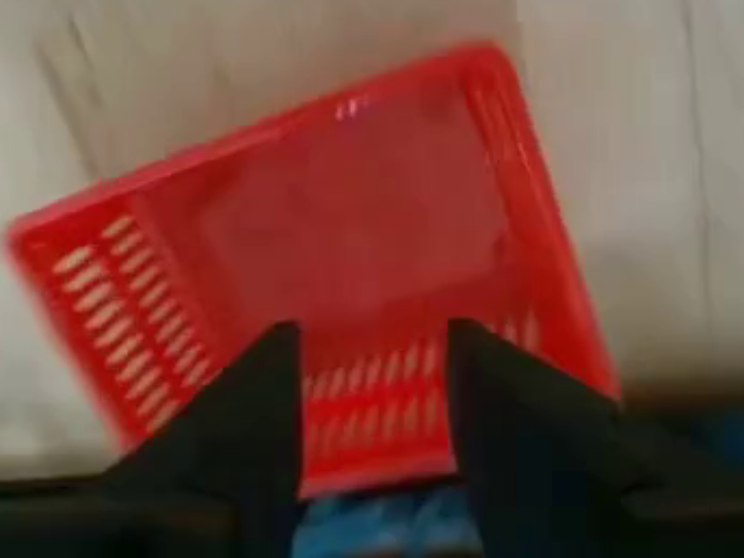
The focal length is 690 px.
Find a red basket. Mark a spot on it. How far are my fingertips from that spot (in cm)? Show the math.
Where the fingertips would meet: at (371, 353), depth ~ 10.9 cm
Red basket: at (355, 219), depth ~ 25.4 cm
Ahead = object depth - fingertip depth = 25.4 - 10.9 = 14.5 cm
Right of the fingertips ~ 0.8 cm
Down from the fingertips ~ -2.4 cm
Total distance = sqrt(ahead**2 + right**2 + down**2) = sqrt(14.5**2 + 0.8**2 + (-2.4)**2) = 14.7 cm
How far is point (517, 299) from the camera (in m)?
0.253
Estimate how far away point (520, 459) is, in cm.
7.5
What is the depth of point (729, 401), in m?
0.259
